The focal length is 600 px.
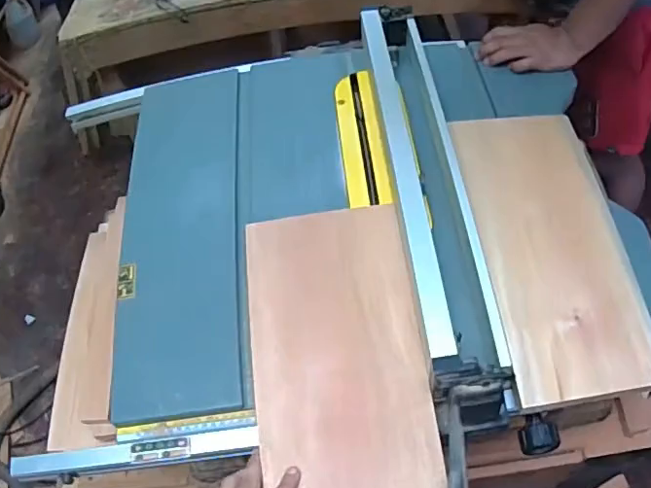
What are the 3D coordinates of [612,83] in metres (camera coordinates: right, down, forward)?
(0.513, -0.322, 1.002)

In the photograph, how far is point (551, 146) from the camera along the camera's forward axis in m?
0.73

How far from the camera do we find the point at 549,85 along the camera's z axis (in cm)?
85.3

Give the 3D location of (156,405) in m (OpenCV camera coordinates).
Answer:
(-0.190, 0.171, 0.632)

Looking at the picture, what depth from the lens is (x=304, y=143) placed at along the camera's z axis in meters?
0.81

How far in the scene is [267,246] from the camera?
681 mm

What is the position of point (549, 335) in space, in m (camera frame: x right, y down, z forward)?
(0.237, 0.093, 0.601)

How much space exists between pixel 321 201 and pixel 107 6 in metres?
0.75

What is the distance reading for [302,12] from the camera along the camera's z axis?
44.04 inches

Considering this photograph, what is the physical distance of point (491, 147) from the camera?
735 millimetres

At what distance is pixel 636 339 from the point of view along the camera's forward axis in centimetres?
58.6

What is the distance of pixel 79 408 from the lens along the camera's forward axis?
2.699 feet

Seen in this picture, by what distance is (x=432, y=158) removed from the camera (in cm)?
74.8
